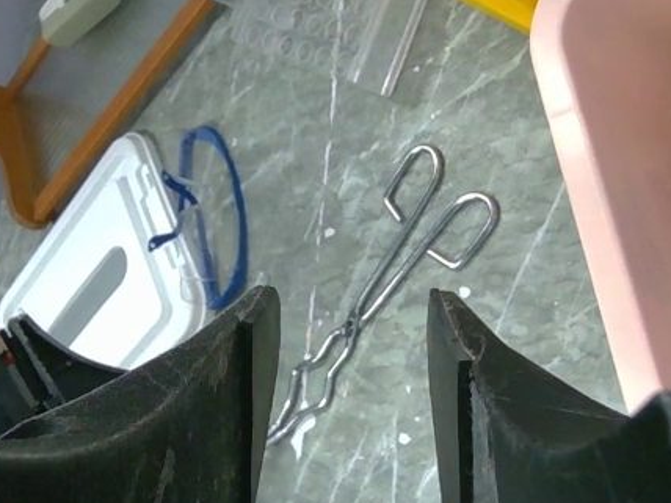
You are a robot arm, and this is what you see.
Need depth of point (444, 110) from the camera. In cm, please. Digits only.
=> 41
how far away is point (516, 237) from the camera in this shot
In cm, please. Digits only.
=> 37
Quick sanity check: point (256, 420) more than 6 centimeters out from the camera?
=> yes
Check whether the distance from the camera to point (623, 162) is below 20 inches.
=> yes
